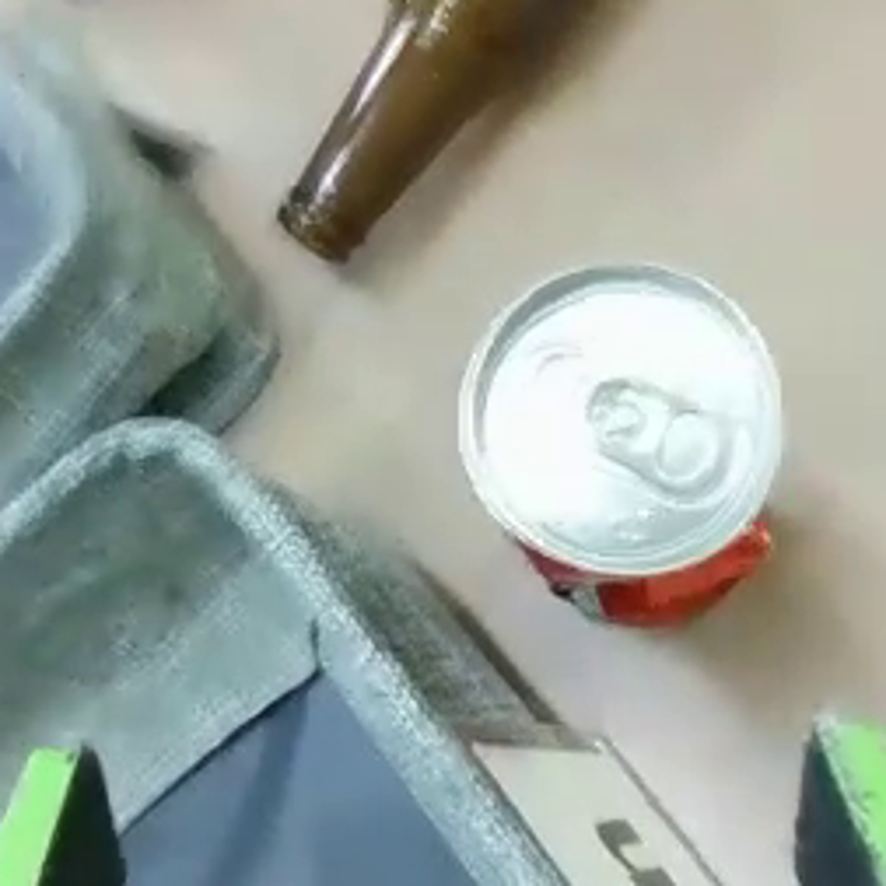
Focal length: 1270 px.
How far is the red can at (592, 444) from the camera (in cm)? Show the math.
True size ≈ 5.3 cm
Opposite edges: (460, 444), (782, 444)
Apparent size = 782 − 460 = 322 px
Distance = focal length × true size ÷ apparent size = 1270 × 5.3 ÷ 322 = 20.9 cm
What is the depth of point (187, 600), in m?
0.336
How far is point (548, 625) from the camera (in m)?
0.324
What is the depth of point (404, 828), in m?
0.305
